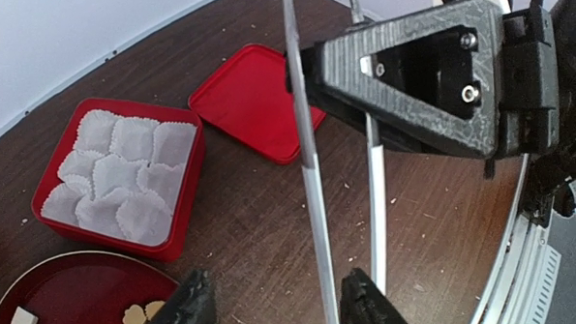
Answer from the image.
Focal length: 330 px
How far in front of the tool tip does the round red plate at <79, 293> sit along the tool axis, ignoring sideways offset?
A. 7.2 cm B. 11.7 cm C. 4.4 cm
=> B
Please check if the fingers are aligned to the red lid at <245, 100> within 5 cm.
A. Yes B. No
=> B
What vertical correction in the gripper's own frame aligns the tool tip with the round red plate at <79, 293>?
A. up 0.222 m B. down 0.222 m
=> B
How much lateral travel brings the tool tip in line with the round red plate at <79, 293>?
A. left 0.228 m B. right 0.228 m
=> A
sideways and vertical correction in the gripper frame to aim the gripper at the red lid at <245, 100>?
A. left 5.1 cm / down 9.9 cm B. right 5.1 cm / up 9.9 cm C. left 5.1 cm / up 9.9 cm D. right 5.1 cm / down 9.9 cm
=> A
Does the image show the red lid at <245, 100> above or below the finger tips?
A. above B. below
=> A
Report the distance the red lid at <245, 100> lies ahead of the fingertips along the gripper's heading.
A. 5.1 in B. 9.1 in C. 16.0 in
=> C
